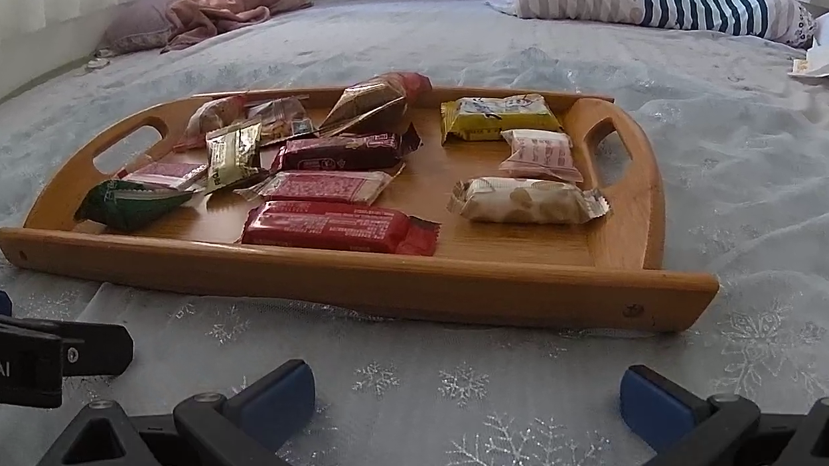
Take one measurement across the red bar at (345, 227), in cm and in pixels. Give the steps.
True size ≈ 8.8 cm
Opposite edges: (245, 221), (439, 233)
Apparent size = √((439 − 245)² + (233 − 221)²) = 194 px
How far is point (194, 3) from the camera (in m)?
1.013
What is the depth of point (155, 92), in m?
0.459
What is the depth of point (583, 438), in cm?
13.7
